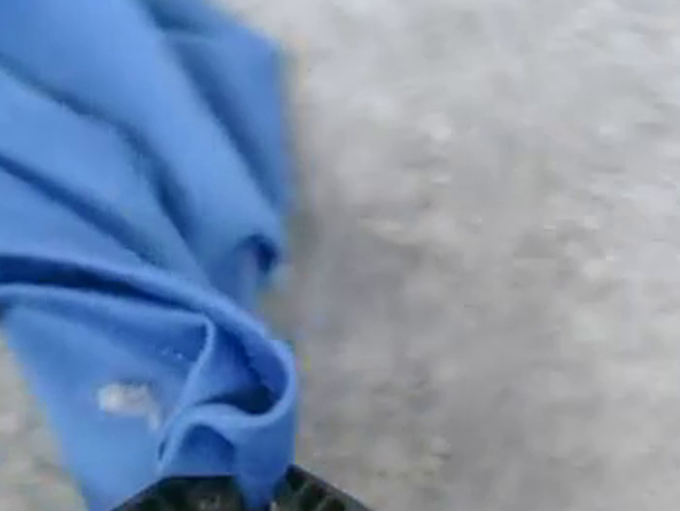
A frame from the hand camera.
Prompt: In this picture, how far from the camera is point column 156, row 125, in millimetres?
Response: It's about 184 mm away.

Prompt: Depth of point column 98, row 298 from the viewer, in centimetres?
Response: About 13.6 cm from the camera.

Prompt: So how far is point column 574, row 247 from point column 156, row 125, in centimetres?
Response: Roughly 13.1 cm in a straight line.

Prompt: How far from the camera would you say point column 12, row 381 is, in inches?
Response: It's roughly 8.4 in from the lens.

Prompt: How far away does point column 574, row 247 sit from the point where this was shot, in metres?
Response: Looks like 0.257 m.

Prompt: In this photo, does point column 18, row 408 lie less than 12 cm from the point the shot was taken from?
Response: No.

